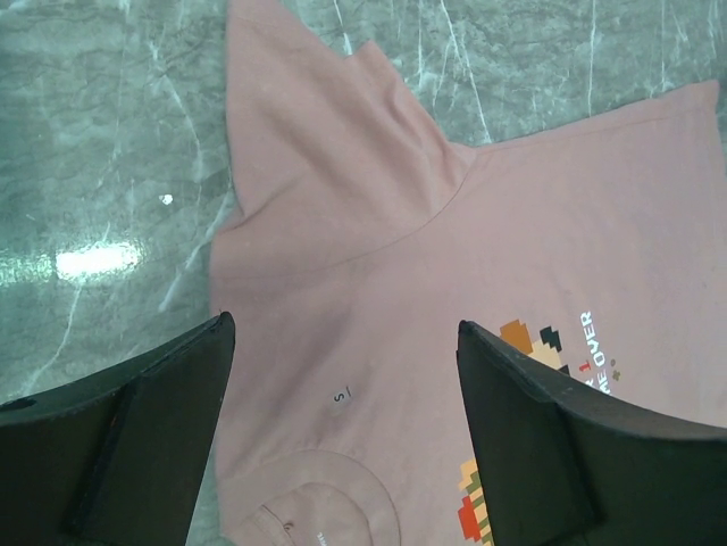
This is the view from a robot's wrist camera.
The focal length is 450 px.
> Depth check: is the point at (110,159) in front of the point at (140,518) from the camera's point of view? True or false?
False.
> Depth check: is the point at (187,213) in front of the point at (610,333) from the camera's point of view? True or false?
True.
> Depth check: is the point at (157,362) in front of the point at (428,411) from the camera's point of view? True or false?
True.
